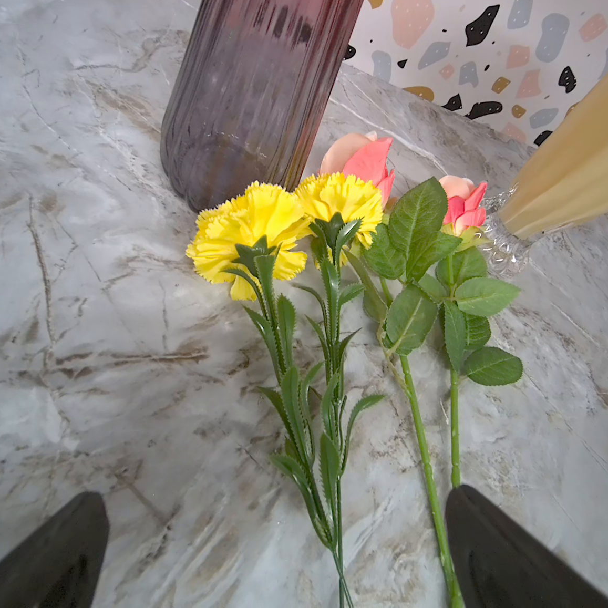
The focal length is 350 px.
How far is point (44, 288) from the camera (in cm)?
19.2
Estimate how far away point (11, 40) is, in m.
0.25
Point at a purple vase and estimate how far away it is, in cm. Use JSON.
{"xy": [272, 28], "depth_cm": 17.3}
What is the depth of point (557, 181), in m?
0.28
